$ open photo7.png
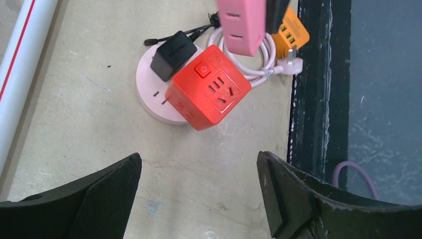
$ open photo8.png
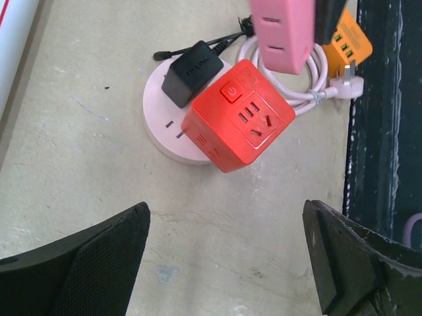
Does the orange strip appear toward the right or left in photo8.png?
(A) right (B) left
(A)

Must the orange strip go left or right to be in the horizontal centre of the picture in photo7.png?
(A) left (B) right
(A)

